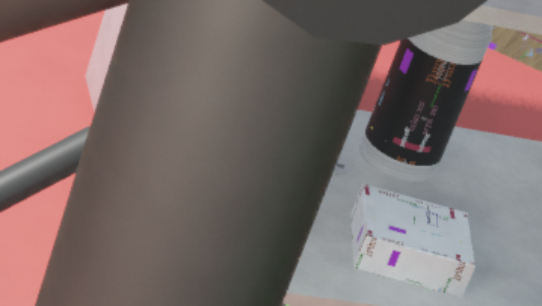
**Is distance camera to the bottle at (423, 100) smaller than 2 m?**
yes

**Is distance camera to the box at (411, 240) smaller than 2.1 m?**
yes

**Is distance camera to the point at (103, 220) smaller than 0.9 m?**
yes

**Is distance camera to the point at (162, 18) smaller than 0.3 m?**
no

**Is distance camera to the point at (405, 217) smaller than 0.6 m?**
no

